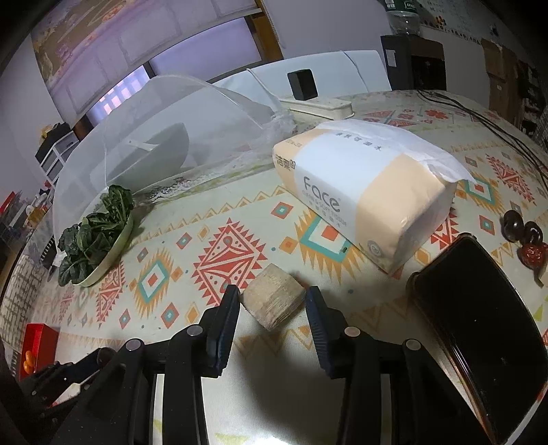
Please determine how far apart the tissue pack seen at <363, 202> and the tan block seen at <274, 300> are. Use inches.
2.9
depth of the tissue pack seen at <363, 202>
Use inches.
4.2
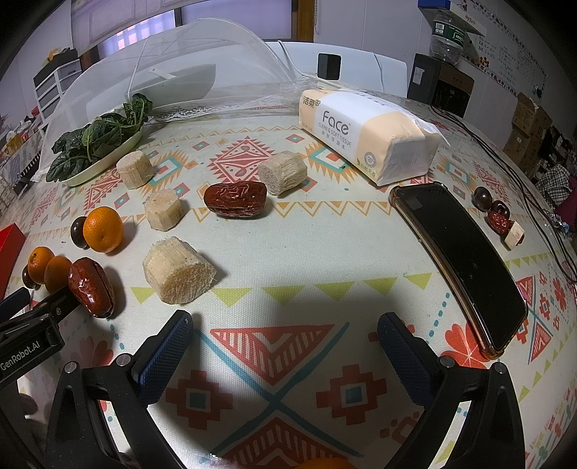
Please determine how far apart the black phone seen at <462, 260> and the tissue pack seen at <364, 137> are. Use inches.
4.9
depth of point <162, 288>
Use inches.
3.8
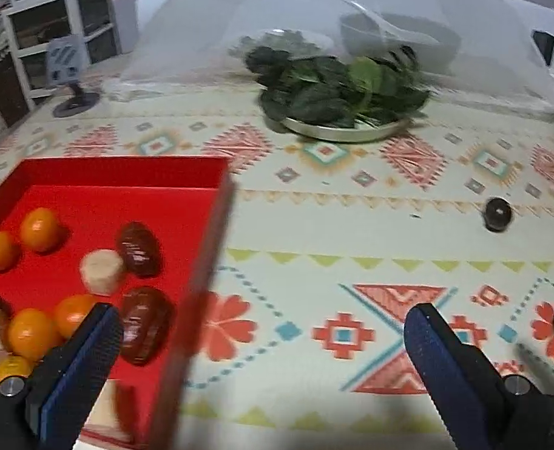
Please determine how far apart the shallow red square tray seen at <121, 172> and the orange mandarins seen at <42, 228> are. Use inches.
3.7
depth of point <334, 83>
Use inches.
14.2
